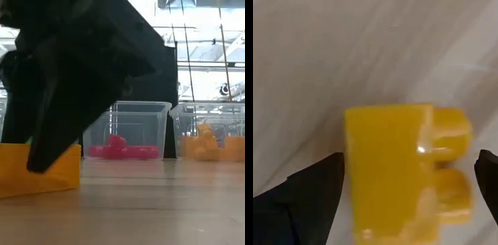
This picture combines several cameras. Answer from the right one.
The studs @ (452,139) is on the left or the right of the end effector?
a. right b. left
a

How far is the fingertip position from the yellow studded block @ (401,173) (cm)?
1.7 centimetres

